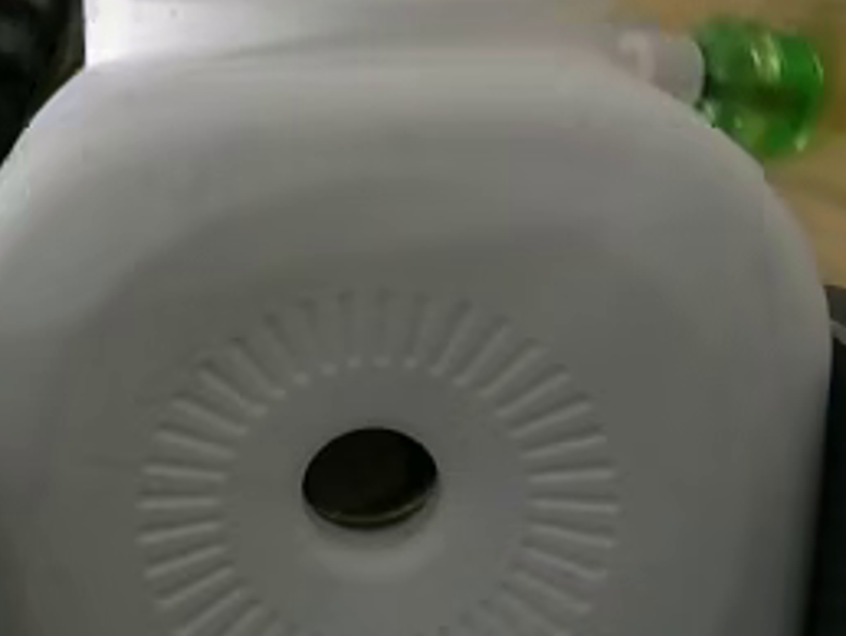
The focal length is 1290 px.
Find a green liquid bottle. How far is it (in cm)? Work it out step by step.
Position in the image: (768, 90)
Edge pixels: (703, 88), (824, 88)
Size in pixels = 824 - 703 = 121 px
Real size ≈ 3.6 cm
Depth = focal length * real size / size in pixels = 1290 * 3.6 / 121 = 38.4 cm
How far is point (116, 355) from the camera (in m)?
0.075
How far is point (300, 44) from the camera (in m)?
0.077
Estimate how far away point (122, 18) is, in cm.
8.2
